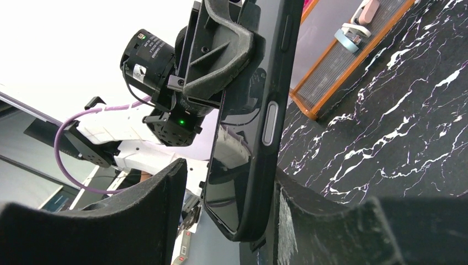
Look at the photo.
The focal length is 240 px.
Question: How far apart sideways are the gripper tips and the phone near (238, 190), and in what direction? In centimeters, please. Round it. Use a full sentence.
Answer: The side offset from the fingertips to the phone near (238, 190) works out to 1 cm to the right.

